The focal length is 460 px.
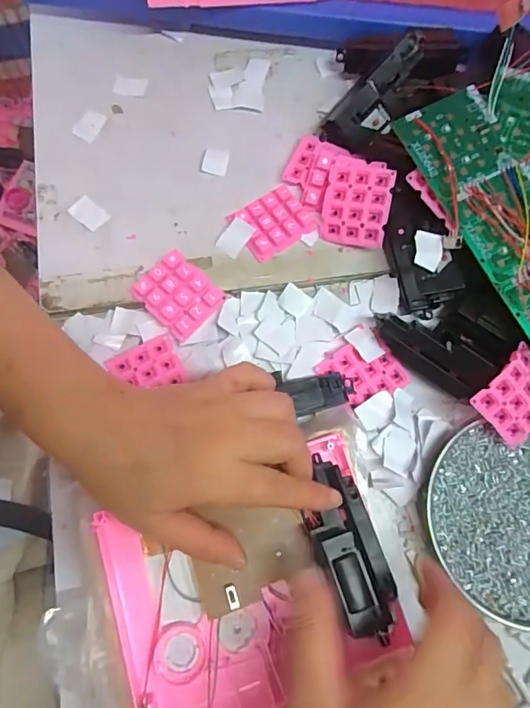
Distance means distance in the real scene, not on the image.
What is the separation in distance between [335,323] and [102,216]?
20.8cm

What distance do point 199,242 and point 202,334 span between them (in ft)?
0.252

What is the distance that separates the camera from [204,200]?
0.381m

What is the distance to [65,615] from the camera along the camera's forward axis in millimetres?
285

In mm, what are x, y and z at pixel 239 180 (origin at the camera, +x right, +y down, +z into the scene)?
(-22, -148, 389)

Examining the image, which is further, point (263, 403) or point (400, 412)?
point (400, 412)

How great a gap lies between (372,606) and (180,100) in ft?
1.364

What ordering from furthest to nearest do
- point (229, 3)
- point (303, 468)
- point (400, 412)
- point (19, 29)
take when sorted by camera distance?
1. point (19, 29)
2. point (229, 3)
3. point (400, 412)
4. point (303, 468)

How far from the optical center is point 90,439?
0.820ft

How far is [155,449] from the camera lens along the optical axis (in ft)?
0.807

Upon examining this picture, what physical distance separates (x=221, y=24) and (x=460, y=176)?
25.7 cm

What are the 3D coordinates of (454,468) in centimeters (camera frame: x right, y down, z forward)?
(13.6, 8.2, 33.7)

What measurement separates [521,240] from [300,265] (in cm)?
16.0

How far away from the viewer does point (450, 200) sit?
0.340 meters

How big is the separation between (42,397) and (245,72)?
13.62 inches

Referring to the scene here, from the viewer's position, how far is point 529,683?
314mm

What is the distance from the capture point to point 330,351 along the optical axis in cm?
36.0

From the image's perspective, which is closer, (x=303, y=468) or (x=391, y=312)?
(x=303, y=468)

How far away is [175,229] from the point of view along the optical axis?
1.222 feet

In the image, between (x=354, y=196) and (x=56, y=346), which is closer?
(x=56, y=346)

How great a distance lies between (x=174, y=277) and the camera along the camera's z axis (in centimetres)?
35.0

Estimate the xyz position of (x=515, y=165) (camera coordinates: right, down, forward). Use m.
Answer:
(0.186, -0.141, 0.345)

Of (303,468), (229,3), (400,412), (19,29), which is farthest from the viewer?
(19,29)
